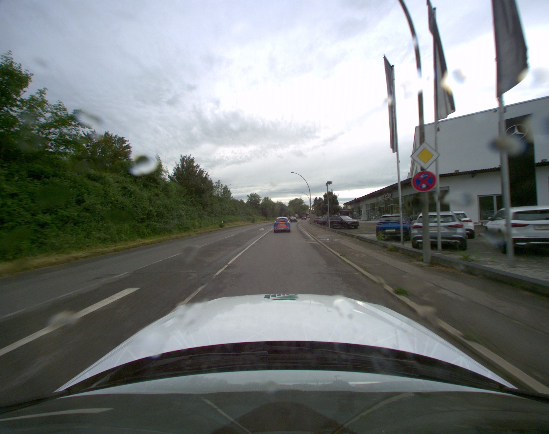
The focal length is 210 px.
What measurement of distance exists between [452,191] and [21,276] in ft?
100

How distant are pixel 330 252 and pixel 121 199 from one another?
1543 centimetres

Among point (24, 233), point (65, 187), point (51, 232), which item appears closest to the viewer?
point (24, 233)

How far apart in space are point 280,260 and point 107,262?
6477 millimetres

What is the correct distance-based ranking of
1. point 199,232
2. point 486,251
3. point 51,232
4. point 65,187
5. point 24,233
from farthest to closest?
point 199,232, point 65,187, point 51,232, point 24,233, point 486,251

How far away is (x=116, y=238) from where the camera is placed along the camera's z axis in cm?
1236

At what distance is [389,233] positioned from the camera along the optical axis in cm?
1217

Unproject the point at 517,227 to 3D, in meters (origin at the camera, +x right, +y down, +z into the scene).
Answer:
(7.78, 0.39, 6.69)

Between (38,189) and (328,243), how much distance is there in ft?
47.7

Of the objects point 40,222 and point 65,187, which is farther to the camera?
point 65,187

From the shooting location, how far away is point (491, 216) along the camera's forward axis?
8.83m

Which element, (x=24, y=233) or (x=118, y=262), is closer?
(x=118, y=262)

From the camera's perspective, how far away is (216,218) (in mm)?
32575

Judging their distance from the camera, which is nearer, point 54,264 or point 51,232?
point 54,264

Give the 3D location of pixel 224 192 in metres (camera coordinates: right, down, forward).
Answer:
(-10.22, -4.33, 38.89)

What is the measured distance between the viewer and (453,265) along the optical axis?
205 inches

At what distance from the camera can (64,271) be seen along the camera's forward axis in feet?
21.6

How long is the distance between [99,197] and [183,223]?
313 inches

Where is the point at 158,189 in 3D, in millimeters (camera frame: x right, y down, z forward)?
(-11676, -2508, 19938)

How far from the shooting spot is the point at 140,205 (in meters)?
16.5

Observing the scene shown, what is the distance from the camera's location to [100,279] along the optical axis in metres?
5.47

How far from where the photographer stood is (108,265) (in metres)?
7.15

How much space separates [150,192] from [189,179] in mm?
9966
